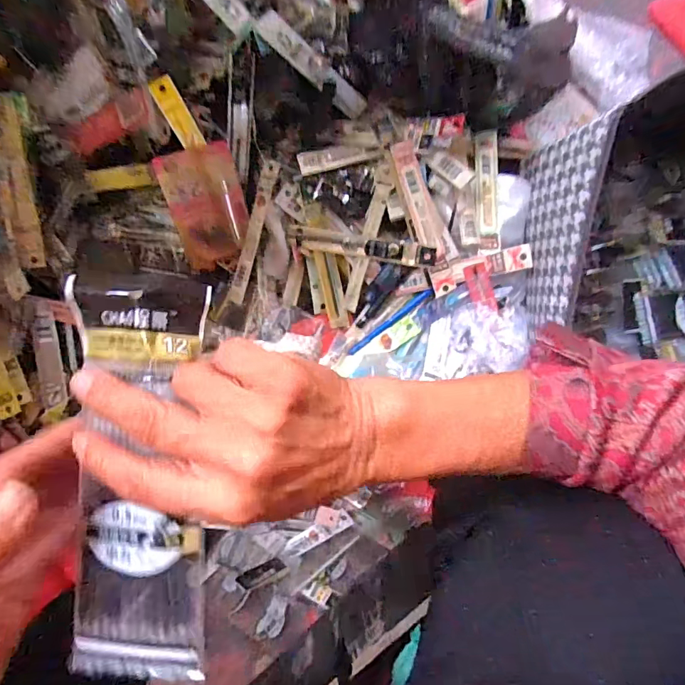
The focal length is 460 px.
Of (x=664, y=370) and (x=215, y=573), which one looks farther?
(x=215, y=573)

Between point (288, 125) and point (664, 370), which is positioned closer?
point (664, 370)

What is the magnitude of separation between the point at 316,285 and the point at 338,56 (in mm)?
251

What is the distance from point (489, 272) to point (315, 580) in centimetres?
45.0

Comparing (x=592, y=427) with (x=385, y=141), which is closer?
(x=592, y=427)

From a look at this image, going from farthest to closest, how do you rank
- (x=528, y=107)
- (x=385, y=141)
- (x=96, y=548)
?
(x=528, y=107)
(x=385, y=141)
(x=96, y=548)

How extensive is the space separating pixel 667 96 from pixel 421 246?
0.359 meters

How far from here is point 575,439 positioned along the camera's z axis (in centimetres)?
21.9

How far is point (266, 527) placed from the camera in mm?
585

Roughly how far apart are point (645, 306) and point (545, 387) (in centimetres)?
44.5

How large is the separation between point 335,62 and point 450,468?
455 mm

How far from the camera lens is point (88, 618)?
21.2 centimetres

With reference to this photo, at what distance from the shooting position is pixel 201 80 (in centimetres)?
51.3

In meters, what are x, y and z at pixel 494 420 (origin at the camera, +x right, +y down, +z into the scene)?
(0.074, 0.038, 0.225)

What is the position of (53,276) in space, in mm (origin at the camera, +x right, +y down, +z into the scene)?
(-337, -77, 541)

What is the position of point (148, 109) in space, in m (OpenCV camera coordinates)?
(-0.211, -0.253, 0.503)

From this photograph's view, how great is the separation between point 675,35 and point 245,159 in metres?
0.580

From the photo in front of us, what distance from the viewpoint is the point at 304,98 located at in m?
0.542

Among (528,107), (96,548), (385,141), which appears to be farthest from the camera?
(528,107)

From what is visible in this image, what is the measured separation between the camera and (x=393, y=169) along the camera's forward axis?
516mm

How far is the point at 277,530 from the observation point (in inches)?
23.17

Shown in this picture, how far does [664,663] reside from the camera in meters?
0.214

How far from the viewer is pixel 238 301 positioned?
0.583 metres
